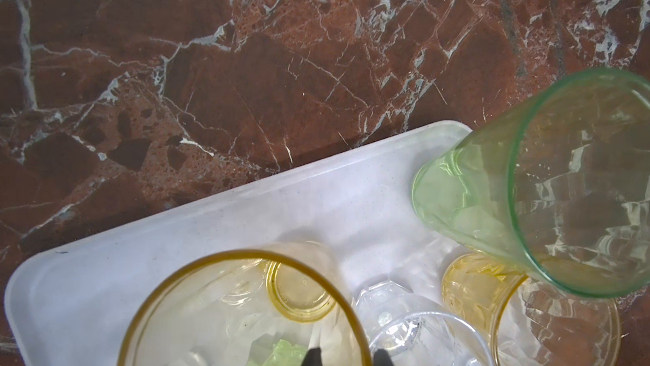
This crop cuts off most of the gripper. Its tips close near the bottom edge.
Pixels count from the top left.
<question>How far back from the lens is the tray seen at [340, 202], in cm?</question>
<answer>Close to 23.2 cm.</answer>
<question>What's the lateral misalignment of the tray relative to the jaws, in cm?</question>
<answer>Probably 0.9 cm to the left.</answer>
